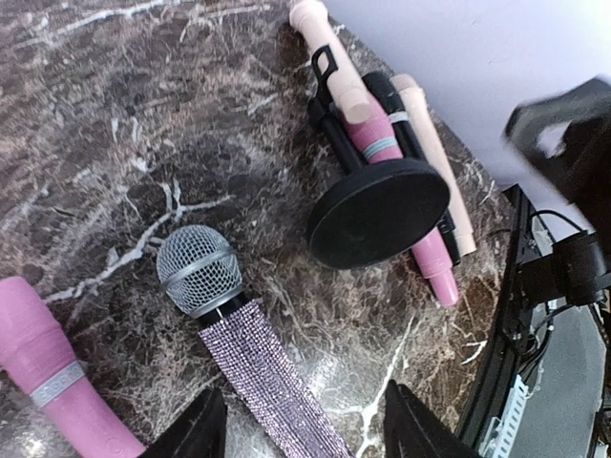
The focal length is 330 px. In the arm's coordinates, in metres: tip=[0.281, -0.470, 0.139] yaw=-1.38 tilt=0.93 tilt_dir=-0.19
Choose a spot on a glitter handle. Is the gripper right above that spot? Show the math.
Glitter handle: at (246, 350)
Going straight down, the gripper lands at: (218, 383)
Gap right in the picture: about 0.008 m
Gap up in the picture: about 0.022 m
Picture right, in the arm's axes = (cos(yaw), sin(yaw)) = (cos(-1.38), sin(-1.38)) = (0.190, -0.982)
Picture up, in the arm's axes = (-sin(yaw), cos(yaw)) = (0.982, 0.190)
Move = gap right * picture right + gap up * picture up = 0.008 * (0.190, -0.982) + 0.022 * (0.982, 0.190) = (0.023, -0.004) m
New position = tip + move = (0.281, -0.470) + (0.023, -0.004) = (0.304, -0.474) m
Distance to move = sqrt(0.023^2 + (-0.004)^2) = 0.023 m
Lined up (within 0.02 m)? 0.023 >= 0.02, so no
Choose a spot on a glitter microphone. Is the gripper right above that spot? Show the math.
Glitter microphone: at (198, 271)
Going straight down, the gripper lands at: (218, 383)
Gap right in the picture: about -0.023 m
Gap up in the picture: about 0.064 m
Picture right, in the arm's axes = (cos(yaw), sin(yaw)) = (cos(-1.38), sin(-1.38)) = (0.190, -0.982)
Picture up, in the arm's axes = (-sin(yaw), cos(yaw)) = (0.982, 0.190)
Move = gap right * picture right + gap up * picture up = -0.023 * (0.190, -0.982) + 0.064 * (0.982, 0.190) = (0.058, 0.035) m
New position = tip + move = (0.281, -0.470) + (0.058, 0.035) = (0.339, -0.435) m
Distance to move = sqrt(0.058^2 + 0.035^2) = 0.068 m
Lined up (within 0.02 m)? 0.068 >= 0.02, so no
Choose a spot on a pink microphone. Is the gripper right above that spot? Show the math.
Pink microphone: at (36, 353)
Going straight down, the gripper lands at: (218, 383)
Gap right in the picture: about -0.109 m
Gap up in the picture: about 0.006 m
Picture right, in the arm's axes = (cos(yaw), sin(yaw)) = (cos(-1.38), sin(-1.38)) = (0.190, -0.982)
Picture up, in the arm's axes = (-sin(yaw), cos(yaw)) = (0.982, 0.190)
Move = gap right * picture right + gap up * picture up = -0.109 * (0.190, -0.982) + 0.006 * (0.982, 0.190) = (-0.015, 0.108) m
New position = tip + move = (0.281, -0.470) + (-0.015, 0.108) = (0.266, -0.362) m
Distance to move = sqrt((-0.015)^2 + 0.108^2) = 0.109 m
Lined up (within 0.02 m)? 0.109 >= 0.02, so no
